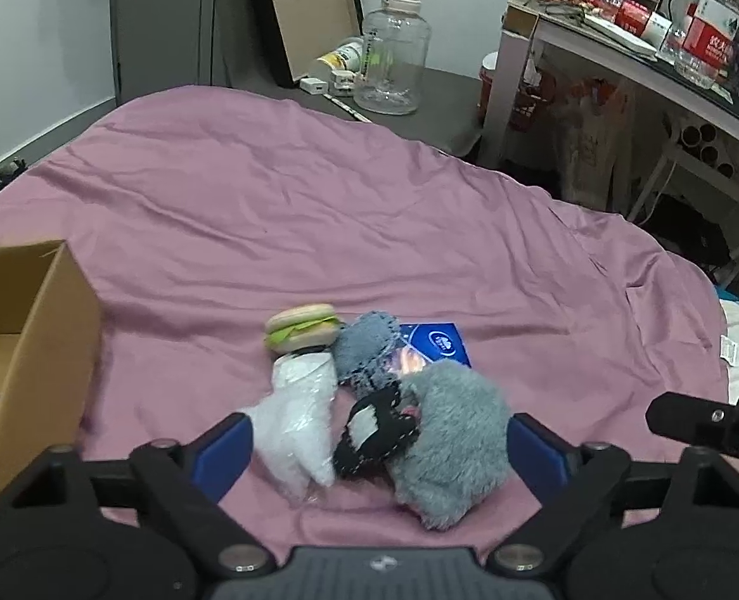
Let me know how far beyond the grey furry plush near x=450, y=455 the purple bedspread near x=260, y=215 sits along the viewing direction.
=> 22.0cm
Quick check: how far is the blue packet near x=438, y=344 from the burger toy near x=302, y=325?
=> 10.5cm
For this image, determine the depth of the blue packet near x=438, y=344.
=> 34.7cm
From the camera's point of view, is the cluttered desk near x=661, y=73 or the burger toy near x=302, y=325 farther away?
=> The cluttered desk
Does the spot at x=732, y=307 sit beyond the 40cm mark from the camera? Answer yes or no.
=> Yes
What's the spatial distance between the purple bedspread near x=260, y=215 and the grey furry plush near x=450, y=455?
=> 31.9cm
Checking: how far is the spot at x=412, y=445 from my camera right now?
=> 25.8cm
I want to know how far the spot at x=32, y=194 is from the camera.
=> 44.4cm
